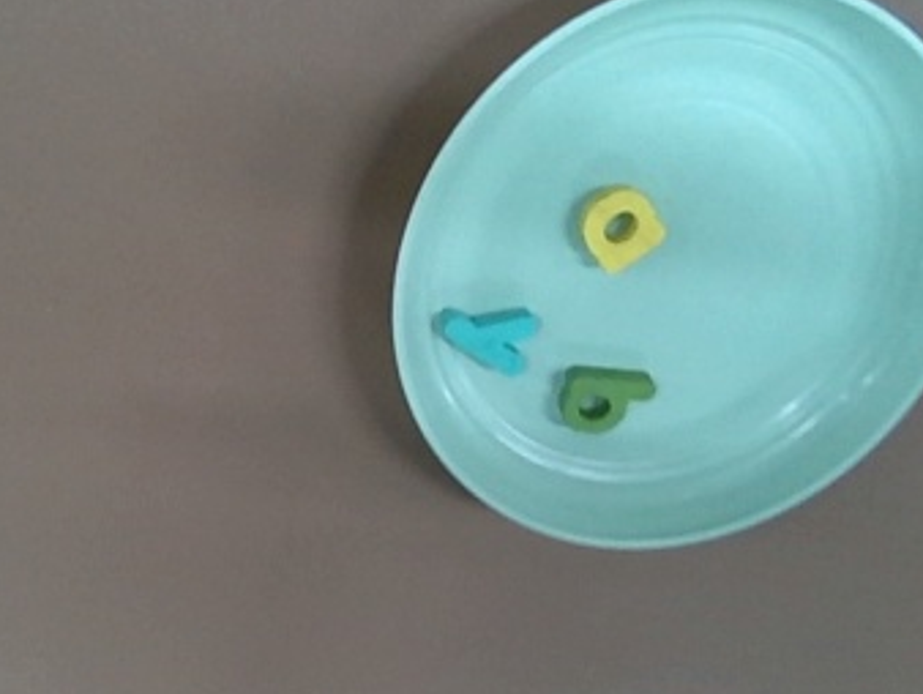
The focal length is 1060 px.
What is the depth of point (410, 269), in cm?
34.1
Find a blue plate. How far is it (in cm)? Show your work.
Pixel: (798, 137)
Opposite edges: (464, 484), (912, 36)
Size in pixels = sqrt((912 - 464)^2 + (484 - 36)^2) = 634 px
Physical size: about 19.6 cm
Distance = focal length * physical size / size in pixels = 1060 * 19.6 / 634 = 32.8 cm
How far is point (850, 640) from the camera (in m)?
0.465
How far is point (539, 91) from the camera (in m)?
0.326
